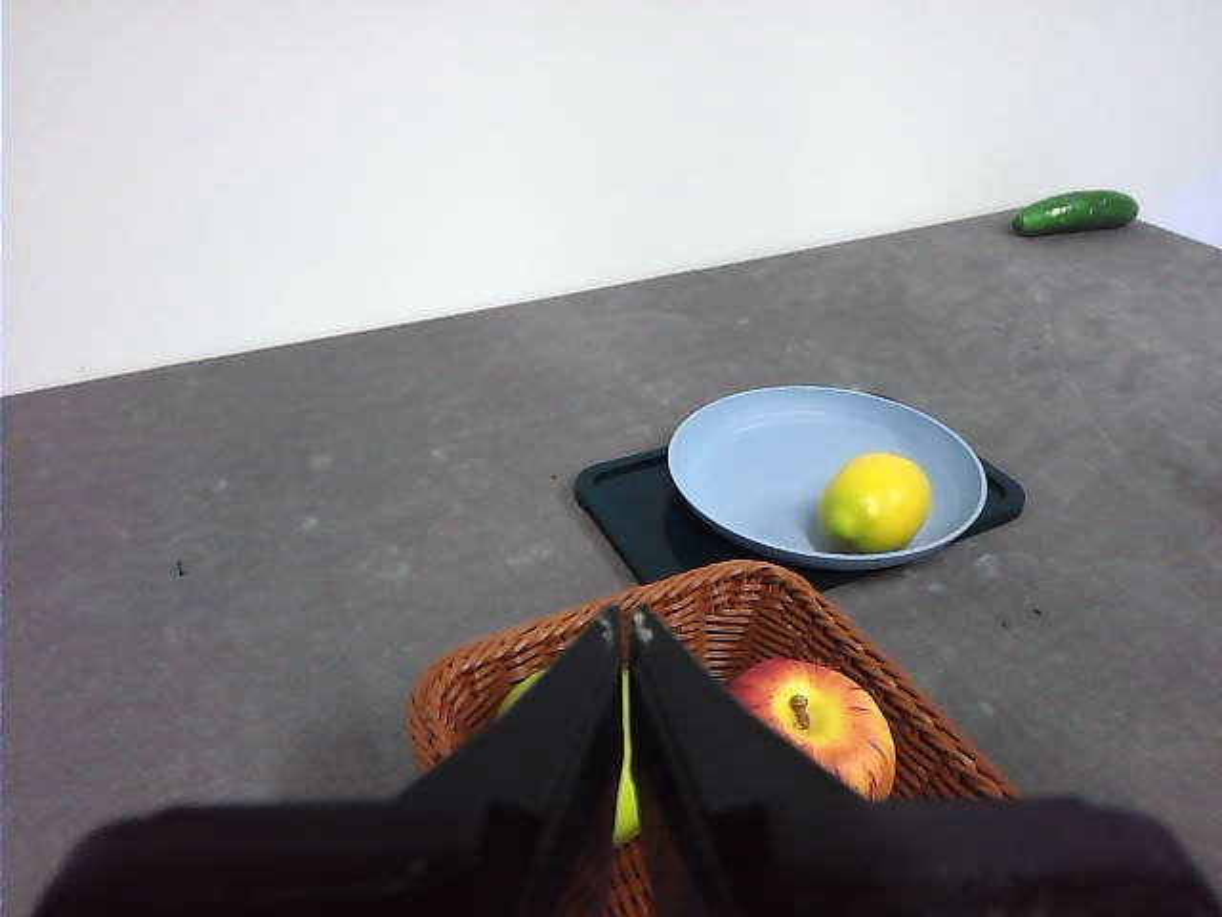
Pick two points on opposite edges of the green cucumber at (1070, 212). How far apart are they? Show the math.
Physical size ~ 15.8 cm
Opposite edges: (1011, 218), (1139, 206)
Apparent size = sqrt((1139 - 1011)**2 + (218 - 206)**2) = 129 px
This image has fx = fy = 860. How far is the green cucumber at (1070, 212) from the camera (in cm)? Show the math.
Depth = focal length * physical size / apparent size = 860 * 15.8 / 129 = 105.3 cm
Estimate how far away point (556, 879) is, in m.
0.08
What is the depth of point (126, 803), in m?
0.39
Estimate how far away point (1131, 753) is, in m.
0.42
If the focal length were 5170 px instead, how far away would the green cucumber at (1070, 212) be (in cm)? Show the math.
Depth = focal length * physical size / apparent size = 5170 * 15.8 / 129 = 633.2 cm
